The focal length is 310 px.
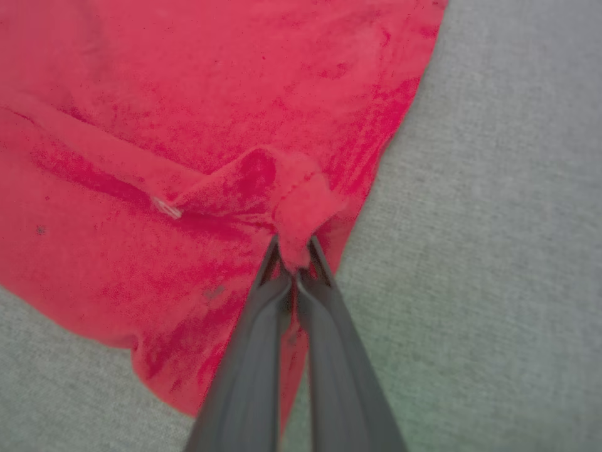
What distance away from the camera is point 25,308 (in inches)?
4.63

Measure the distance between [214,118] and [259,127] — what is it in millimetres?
22

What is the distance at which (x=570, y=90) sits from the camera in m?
0.16

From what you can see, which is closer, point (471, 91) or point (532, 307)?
point (532, 307)

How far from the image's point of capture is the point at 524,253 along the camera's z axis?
0.416ft

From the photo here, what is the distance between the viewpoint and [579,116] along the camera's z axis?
152 millimetres

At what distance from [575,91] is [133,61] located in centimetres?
22.9

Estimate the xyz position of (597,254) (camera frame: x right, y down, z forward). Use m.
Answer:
(0.124, 0.012, 0.128)

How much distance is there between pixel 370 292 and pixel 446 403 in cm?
4.6

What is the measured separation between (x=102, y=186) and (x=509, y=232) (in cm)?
17.5

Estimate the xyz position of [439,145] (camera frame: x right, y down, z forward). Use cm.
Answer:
(6.3, -3.7, 14.2)

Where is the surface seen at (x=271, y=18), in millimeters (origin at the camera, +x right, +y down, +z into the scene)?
(-16, -113, 162)

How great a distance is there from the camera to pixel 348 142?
0.14 m

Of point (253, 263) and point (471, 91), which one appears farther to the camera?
point (471, 91)

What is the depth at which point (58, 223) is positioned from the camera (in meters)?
0.12

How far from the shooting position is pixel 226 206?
0.12m

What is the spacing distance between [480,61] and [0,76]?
25.4cm

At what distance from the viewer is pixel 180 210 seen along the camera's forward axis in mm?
121

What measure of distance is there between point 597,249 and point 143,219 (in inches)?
7.50

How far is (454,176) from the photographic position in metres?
0.14
